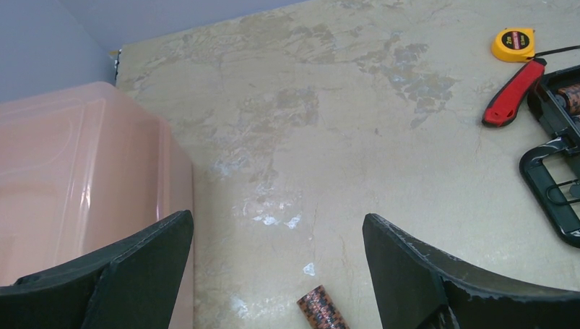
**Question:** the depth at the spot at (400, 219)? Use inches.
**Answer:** About 17.1 inches.

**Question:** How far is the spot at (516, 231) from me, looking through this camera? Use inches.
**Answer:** About 15.8 inches.

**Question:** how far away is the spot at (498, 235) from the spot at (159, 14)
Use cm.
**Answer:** About 71.0 centimeters.

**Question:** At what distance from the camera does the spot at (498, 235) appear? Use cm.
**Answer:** About 40.3 centimeters.

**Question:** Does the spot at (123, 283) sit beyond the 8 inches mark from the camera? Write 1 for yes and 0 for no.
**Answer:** 0

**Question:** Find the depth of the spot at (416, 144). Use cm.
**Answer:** About 47.4 centimeters.

